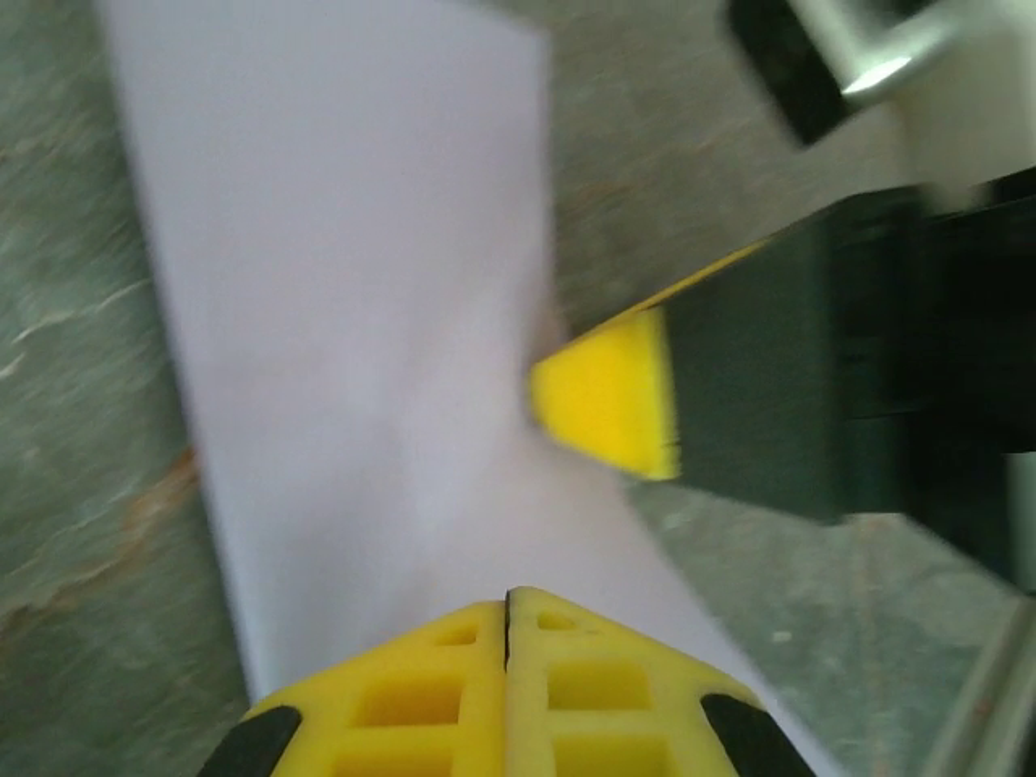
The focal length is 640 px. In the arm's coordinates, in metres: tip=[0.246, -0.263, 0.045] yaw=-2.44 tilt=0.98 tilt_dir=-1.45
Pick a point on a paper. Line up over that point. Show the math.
Paper: at (340, 157)
Where the gripper would land: (398, 621)
Error right in the picture ≈ -0.019 m
Error up in the picture ≈ 0.095 m
Picture right, in the arm's axes = (cos(yaw), sin(yaw)) = (cos(-2.44), sin(-2.44)) = (-0.764, -0.645)
Picture up, in the arm's axes = (-sin(yaw), cos(yaw)) = (0.645, -0.764)
Move = error right * picture right + error up * picture up = -0.019 * (-0.764, -0.645) + 0.095 * (0.645, -0.764) = (0.076, -0.060) m
Goal = tip + move = (0.246, -0.263) + (0.076, -0.060) = (0.322, -0.323) m
Distance to move = sqrt(0.076^2 + (-0.060)^2) = 0.097 m
Lined up already (within 0.02 m)? 0.097 >= 0.02, so no
